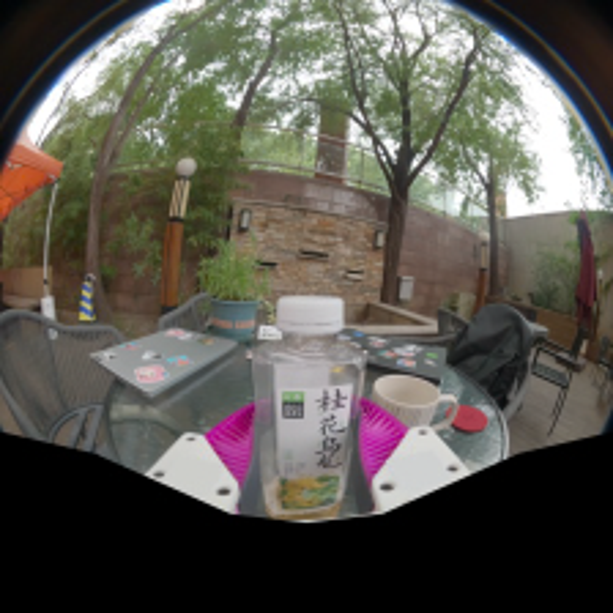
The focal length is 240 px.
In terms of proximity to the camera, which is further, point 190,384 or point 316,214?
point 316,214

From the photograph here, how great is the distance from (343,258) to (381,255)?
65.9cm

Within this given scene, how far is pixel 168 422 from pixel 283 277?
295.9cm

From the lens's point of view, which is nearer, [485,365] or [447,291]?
[485,365]

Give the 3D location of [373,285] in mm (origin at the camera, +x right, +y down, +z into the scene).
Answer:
(1002, -294, 3562)

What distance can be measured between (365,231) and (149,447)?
3.588 m

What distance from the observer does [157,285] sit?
2397 mm

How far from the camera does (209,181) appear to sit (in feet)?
7.572

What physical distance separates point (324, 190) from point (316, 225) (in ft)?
1.809

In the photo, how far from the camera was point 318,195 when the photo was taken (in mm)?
3099

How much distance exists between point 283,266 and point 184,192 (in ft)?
5.266

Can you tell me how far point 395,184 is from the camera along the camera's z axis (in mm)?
3213

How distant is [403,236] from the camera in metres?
3.432

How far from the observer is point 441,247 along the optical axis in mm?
3658

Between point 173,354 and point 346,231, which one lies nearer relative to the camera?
point 173,354

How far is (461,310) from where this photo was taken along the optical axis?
3.786 metres

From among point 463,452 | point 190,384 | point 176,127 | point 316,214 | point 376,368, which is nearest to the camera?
point 463,452

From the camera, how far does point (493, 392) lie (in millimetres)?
498

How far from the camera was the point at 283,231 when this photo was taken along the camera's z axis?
9.979 ft

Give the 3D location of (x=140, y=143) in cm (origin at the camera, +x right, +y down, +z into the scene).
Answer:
(-207.4, -200.4, 182.1)

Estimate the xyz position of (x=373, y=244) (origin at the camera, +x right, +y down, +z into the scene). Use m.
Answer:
(0.991, -0.912, 3.453)

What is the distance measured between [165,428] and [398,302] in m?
3.720

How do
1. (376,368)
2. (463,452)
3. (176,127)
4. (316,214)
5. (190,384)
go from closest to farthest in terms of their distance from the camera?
(463,452) < (190,384) < (376,368) < (176,127) < (316,214)
